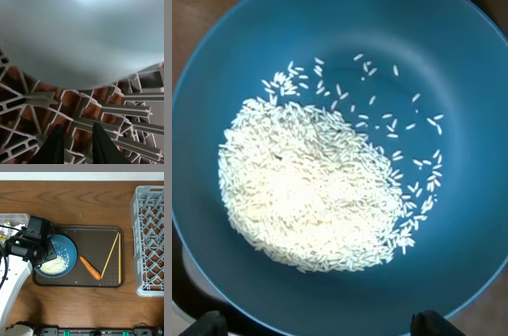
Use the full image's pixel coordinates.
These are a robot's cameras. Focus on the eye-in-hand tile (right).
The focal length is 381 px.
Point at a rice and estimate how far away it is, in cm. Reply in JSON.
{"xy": [307, 190], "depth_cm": 23.6}
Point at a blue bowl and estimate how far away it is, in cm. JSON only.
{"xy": [471, 125], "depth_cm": 23.3}
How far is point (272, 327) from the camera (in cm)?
20.7
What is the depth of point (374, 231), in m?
0.247
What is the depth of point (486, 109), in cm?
22.0
